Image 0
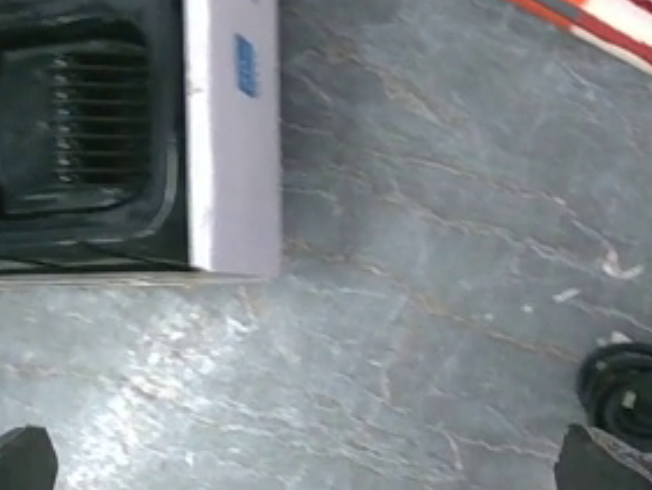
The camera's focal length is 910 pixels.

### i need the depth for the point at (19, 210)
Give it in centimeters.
26.0

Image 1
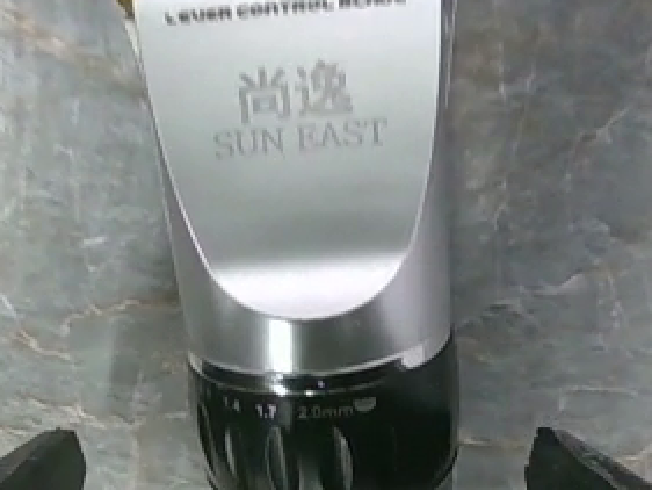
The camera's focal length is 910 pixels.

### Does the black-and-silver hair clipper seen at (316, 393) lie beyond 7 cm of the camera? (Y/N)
Y

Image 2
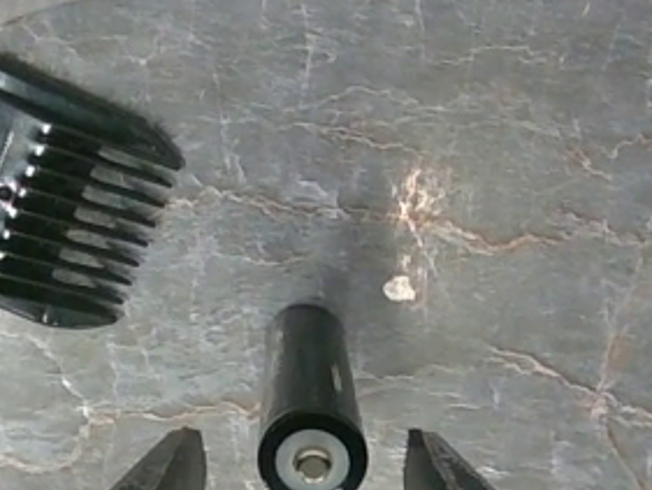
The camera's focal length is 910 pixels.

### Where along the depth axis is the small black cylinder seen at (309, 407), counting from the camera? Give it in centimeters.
14.6

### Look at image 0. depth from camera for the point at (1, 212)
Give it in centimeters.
25.9

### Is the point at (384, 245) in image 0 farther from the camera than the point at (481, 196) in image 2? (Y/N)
Y

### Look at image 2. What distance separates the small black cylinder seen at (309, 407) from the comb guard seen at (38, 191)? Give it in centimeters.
8.0

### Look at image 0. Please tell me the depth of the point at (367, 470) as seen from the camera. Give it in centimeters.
30.5

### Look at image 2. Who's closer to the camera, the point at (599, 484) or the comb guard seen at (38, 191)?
comb guard seen at (38, 191)

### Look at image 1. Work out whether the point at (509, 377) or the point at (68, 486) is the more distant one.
point at (509, 377)

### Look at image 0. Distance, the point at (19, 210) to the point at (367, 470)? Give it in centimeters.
14.1

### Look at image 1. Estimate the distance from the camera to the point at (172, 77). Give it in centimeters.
11.5

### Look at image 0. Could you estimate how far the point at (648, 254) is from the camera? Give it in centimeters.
29.6

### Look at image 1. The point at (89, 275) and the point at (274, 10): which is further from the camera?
point at (89, 275)

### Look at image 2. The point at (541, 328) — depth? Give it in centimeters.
21.2

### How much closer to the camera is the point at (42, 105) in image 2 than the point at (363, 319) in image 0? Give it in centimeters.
11.8

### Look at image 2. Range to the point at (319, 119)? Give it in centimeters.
20.1

